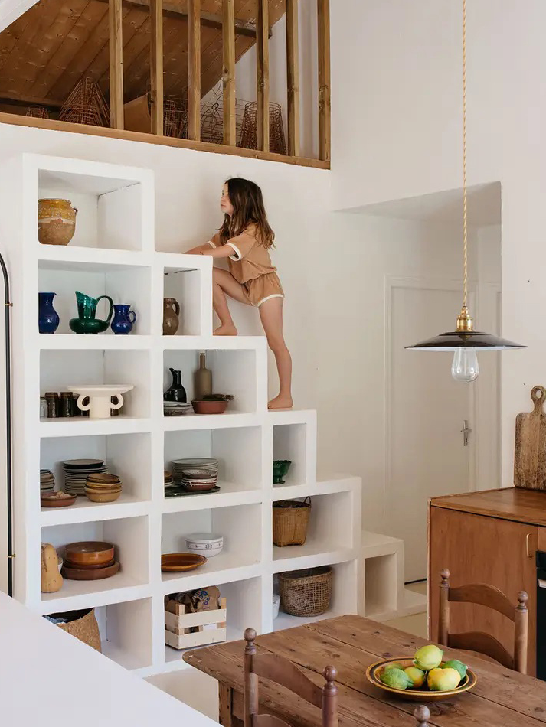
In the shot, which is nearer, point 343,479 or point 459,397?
point 343,479

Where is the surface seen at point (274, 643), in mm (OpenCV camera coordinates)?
(5, 832, 2681)

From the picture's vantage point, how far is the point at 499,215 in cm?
573

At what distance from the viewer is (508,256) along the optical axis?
4.48 meters

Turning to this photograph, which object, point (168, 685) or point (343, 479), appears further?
point (343, 479)

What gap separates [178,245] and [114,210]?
0.55 metres

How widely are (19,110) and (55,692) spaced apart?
523cm

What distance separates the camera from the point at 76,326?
4283 mm

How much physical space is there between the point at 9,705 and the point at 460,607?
2.64 metres

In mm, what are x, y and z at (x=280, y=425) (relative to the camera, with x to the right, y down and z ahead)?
(42, 335, 4904)

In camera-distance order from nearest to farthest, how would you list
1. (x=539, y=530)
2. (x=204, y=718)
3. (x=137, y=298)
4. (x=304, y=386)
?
(x=204, y=718)
(x=539, y=530)
(x=137, y=298)
(x=304, y=386)

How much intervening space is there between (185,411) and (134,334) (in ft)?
1.68

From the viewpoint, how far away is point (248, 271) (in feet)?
16.0

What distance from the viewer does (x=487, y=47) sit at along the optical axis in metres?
4.57

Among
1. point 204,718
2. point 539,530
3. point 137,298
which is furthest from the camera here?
point 137,298

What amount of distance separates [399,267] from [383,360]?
0.63 m

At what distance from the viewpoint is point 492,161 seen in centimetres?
457

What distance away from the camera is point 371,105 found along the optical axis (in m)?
5.28

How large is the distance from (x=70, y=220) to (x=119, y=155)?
70 cm

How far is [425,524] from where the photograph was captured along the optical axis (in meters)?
6.21

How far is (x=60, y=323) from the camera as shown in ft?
15.1

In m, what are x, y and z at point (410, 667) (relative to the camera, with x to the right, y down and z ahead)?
(0.35, 0.78, 2.30)
